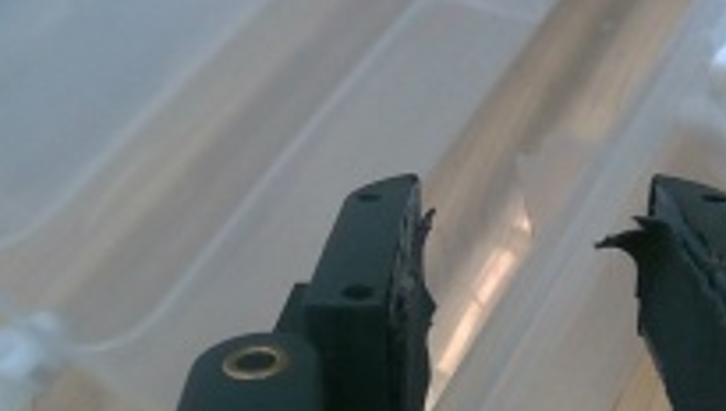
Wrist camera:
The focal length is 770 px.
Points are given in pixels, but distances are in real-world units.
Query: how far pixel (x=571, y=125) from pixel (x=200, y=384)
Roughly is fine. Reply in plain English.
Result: Roughly 0.22 metres in a straight line.
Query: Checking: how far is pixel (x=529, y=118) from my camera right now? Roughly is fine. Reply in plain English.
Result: It's about 0.28 metres away.
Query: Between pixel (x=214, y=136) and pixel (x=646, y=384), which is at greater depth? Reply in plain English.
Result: Pixel (x=214, y=136) is further.
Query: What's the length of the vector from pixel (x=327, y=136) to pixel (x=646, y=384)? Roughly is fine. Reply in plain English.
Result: Roughly 0.15 metres.
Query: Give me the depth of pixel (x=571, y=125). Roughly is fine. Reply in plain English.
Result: Around 0.27 metres.
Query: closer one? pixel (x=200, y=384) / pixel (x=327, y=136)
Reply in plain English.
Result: Looks like pixel (x=200, y=384).
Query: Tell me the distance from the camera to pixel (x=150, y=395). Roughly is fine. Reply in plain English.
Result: Close to 0.25 metres.
